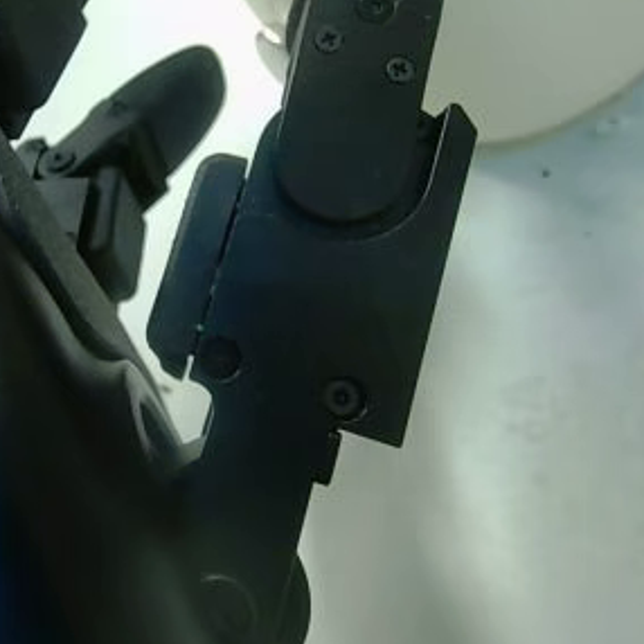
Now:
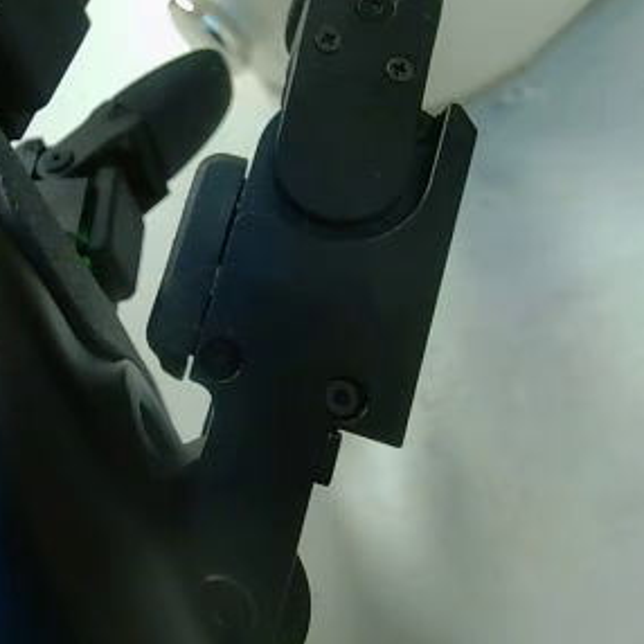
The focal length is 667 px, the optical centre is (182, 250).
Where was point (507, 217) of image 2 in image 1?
[605, 247]
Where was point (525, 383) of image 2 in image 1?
[632, 417]
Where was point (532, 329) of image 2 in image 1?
[637, 362]
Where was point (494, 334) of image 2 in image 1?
[596, 366]
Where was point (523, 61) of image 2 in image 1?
[615, 90]
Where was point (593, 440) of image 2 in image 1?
out of view
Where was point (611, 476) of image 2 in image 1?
out of view
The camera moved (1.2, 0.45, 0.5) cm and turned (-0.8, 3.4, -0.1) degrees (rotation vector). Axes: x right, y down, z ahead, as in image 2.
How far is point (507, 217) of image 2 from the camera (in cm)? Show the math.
In image 1: (605, 247)
Lens distortion: small
With the camera's turn undone = (605, 247) rotated by (0.8, -3.4, 0.1) degrees = (552, 239)
Disparity in x = 552 - 507 = 45 px
Pixels from centre = 552 - 182 = 370 px
Depth = (focal length × move right - pixels from centre × move ahead) / disparity = (667 × 1.2 - 370 × 0.5) / 45 = (800.4 - 185) / 45 = 615.4 / 45 = 13.7 cm
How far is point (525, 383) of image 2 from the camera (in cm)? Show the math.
In image 1: (632, 417)
Lens distortion: small
With the camera's turn undone = (632, 417) rotated by (0.8, -3.4, 0.1) degrees = (575, 402)
Disparity in x = 575 - 525 = 50 px
Pixels from centre = 575 - 182 = 393 px
Depth = (focal length × move right - pixels from centre × move ahead) / disparity = (667 × 1.2 - 393 × 0.5) / 50 = (800.4 - 196.5) / 50 = 603.9 / 50 = 12.1 cm
